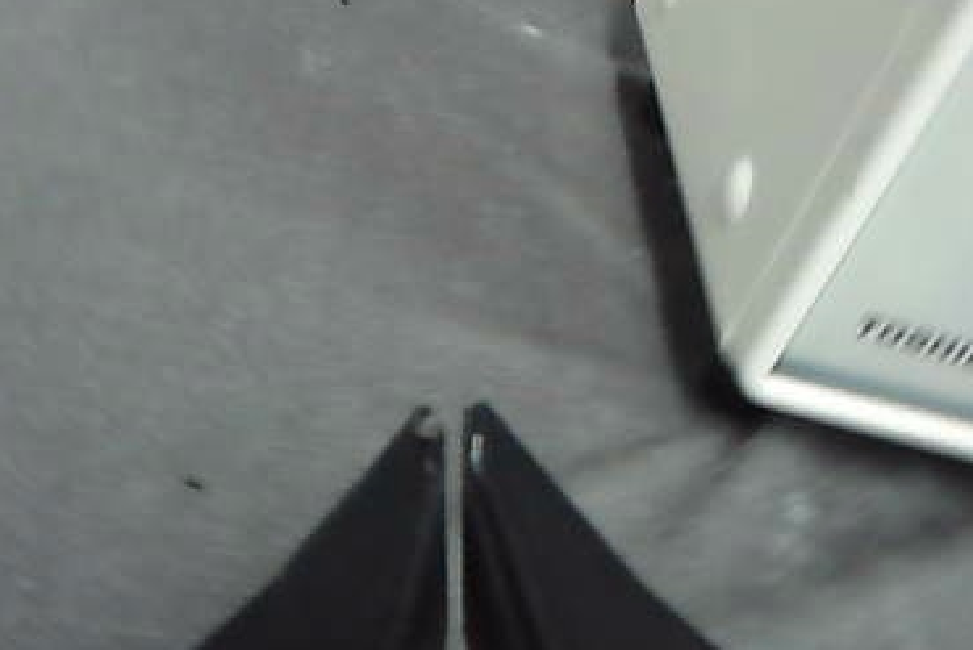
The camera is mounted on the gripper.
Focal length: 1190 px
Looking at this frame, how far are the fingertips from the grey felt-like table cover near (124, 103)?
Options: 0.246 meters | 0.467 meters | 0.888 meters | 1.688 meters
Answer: 0.246 meters
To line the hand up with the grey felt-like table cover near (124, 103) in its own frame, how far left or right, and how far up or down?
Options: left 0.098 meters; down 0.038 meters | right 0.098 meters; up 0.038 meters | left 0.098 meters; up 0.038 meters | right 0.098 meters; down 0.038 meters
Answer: left 0.098 meters; down 0.038 meters
